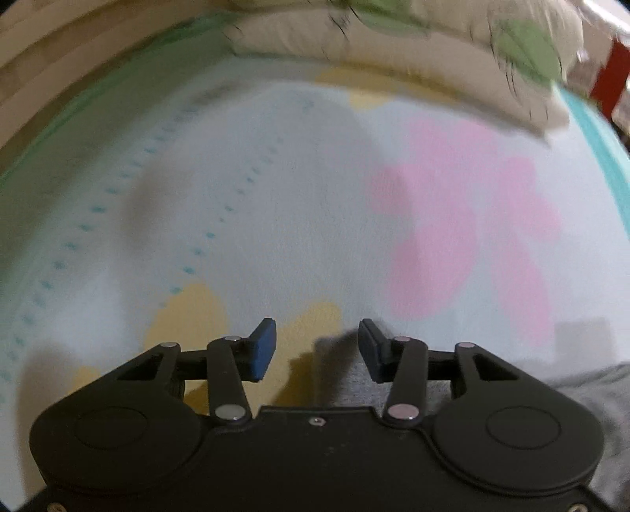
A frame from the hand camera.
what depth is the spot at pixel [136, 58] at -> It's about 46.6 centimetres away.
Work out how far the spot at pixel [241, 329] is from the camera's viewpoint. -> I'd say 19.1 centimetres.
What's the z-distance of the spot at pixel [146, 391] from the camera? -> 5.9 centimetres, roughly.
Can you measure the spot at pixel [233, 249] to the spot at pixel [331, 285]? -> About 8.6 centimetres apart.
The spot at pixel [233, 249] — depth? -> 23.1 centimetres from the camera.
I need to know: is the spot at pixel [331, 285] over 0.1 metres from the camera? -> yep
